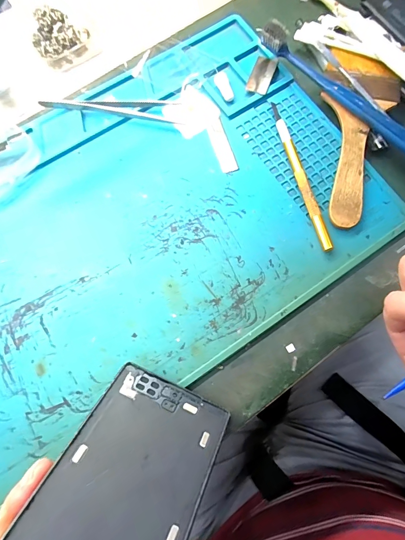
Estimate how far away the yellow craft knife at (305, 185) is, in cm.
25.9
